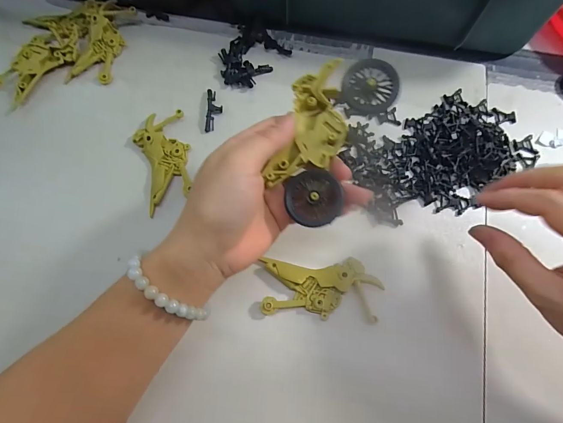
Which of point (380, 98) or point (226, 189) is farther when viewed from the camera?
point (380, 98)

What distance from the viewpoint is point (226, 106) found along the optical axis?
1.073 feet

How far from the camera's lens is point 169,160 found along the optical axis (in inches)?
11.86

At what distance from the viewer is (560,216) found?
0.560ft

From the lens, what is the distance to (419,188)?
0.964 ft

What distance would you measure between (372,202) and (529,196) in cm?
12.2

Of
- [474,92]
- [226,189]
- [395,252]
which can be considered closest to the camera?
[226,189]

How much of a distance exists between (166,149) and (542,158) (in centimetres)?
35.9

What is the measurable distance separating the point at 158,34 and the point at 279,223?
0.937 feet

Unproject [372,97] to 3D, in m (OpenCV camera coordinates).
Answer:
(0.061, -0.076, 0.212)

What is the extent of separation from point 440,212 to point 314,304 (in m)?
0.144

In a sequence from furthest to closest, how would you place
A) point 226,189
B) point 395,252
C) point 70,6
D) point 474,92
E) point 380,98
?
point 70,6
point 474,92
point 395,252
point 380,98
point 226,189

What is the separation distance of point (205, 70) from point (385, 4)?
21.8 centimetres

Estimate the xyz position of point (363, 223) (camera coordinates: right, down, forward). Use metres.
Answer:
(0.075, 0.011, 0.289)

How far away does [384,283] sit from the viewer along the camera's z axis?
0.878ft

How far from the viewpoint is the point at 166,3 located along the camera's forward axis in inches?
14.09

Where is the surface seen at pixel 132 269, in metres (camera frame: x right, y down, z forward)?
(-0.087, 0.033, 0.185)

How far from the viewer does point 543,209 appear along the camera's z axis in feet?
0.580

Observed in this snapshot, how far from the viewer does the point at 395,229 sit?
28.2 centimetres

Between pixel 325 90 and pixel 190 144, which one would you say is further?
pixel 190 144

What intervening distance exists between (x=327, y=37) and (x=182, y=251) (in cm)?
30.0

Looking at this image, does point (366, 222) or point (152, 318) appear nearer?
point (152, 318)

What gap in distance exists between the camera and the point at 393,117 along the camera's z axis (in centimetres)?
32.1
